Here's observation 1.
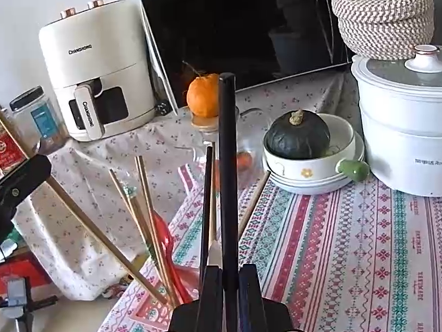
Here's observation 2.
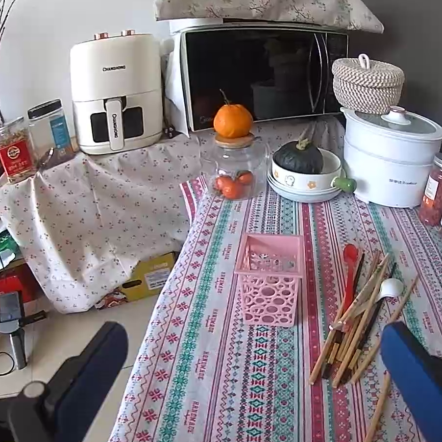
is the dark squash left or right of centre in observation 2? Right
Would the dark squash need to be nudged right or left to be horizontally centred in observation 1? Left
